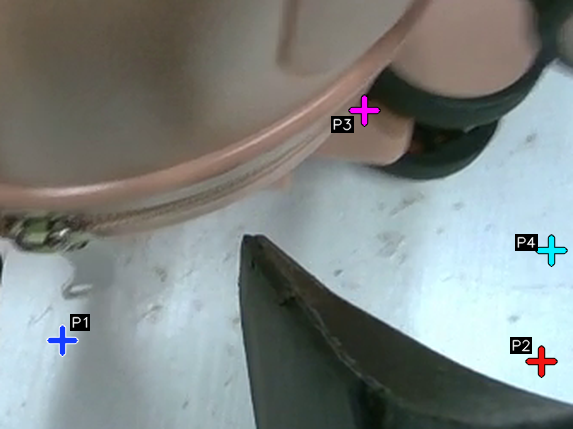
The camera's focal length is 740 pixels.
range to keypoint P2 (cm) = 25.9
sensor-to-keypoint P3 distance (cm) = 21.7
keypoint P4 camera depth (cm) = 26.4
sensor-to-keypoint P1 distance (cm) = 24.3
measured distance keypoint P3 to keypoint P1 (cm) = 12.4
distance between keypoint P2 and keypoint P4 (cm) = 3.6
